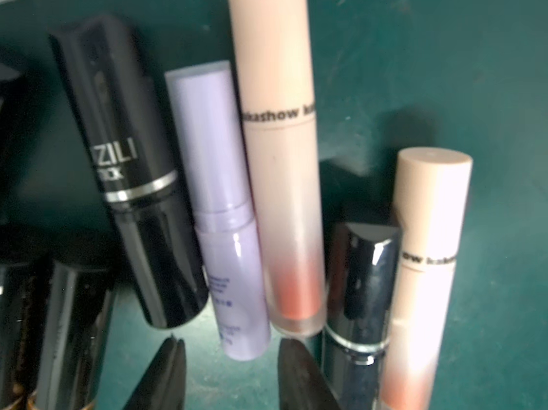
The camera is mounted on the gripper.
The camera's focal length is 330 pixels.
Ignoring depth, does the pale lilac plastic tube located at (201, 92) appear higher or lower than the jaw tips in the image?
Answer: Higher
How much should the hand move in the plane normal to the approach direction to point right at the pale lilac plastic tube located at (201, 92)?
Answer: 0.008 m left, then 0.069 m up
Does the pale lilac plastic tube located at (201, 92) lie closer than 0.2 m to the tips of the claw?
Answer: Yes
